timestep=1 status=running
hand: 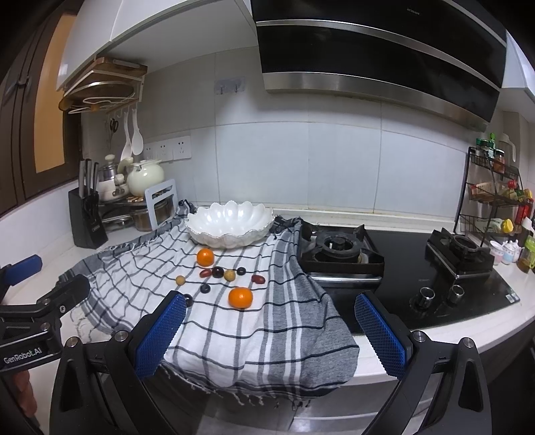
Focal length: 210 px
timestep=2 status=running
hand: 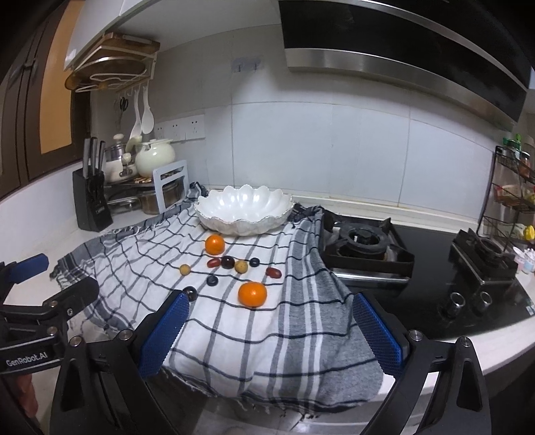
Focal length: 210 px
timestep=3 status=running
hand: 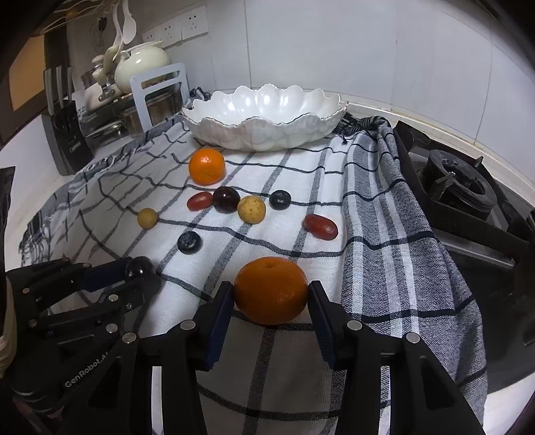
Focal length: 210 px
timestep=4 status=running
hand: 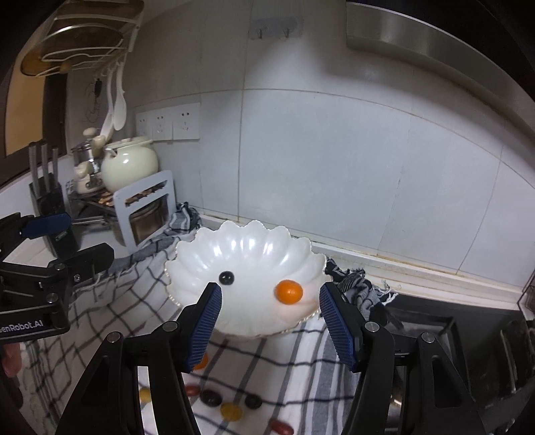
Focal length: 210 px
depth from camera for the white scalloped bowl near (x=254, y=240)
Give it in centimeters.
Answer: The depth is 45.0 centimeters.
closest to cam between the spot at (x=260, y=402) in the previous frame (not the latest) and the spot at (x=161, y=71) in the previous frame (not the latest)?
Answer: The spot at (x=260, y=402) in the previous frame (not the latest) is the nearer one.
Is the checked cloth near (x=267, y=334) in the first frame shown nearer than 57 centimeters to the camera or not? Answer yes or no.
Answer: Yes.
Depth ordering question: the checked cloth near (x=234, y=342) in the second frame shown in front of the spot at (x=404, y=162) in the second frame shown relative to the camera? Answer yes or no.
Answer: Yes.
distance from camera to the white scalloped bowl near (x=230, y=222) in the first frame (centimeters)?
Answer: 71.4 centimeters from the camera.
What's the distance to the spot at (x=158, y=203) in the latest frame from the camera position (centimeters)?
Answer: Approximately 47.2 centimeters.
